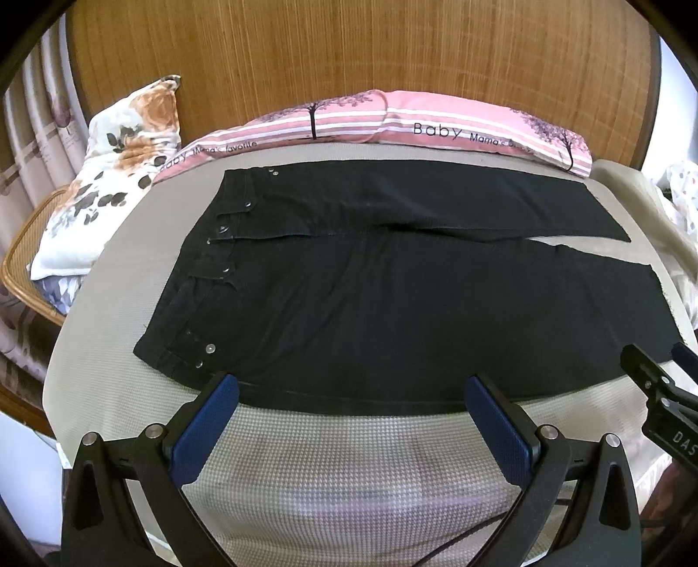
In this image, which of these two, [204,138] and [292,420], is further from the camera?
[204,138]

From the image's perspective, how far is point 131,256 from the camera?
327 mm

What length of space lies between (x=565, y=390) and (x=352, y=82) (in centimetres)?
71.1

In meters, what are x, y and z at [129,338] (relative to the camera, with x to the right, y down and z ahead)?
(-0.263, 0.051, 0.238)

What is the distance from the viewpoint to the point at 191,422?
0.070m

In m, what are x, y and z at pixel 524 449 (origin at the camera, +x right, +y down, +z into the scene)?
(0.052, 0.046, 0.058)

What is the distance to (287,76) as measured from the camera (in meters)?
0.487

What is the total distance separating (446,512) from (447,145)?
0.554m

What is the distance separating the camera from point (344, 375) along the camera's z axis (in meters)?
0.205

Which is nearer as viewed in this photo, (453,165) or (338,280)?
(338,280)

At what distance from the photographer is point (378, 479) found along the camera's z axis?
0.157 metres

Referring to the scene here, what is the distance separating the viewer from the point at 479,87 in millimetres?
458

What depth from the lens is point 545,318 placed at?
0.225m

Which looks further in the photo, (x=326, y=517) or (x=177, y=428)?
(x=326, y=517)

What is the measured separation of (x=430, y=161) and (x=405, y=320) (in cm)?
33.1

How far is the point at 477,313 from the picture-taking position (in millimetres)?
234

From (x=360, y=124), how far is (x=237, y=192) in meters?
0.261
